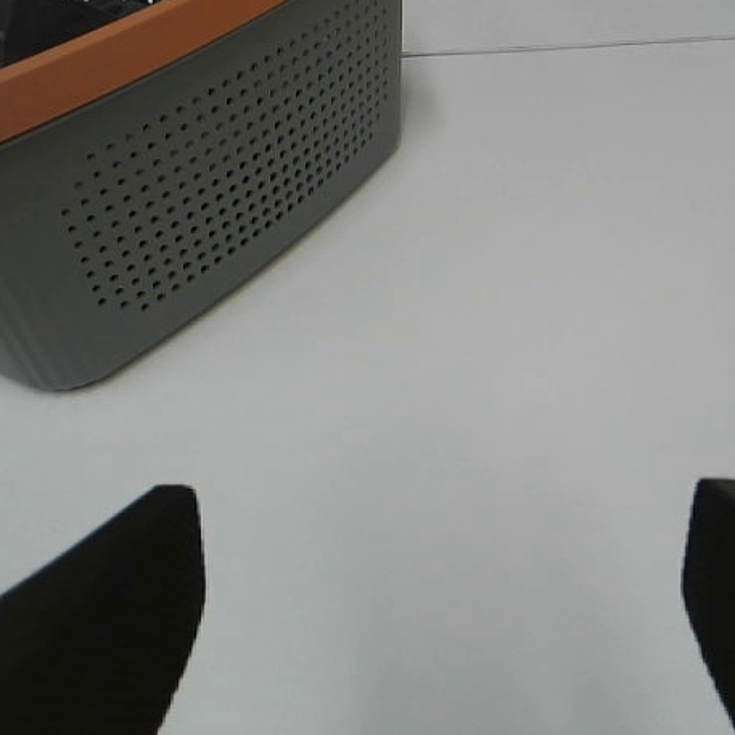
**Is the grey perforated basket at (100, 227) still farther away than 60cm along the line the tool tip is pointing? Reply YES or NO.**
NO.

**Is the grey perforated basket at (100, 227) right of the gripper or left of it?**
left

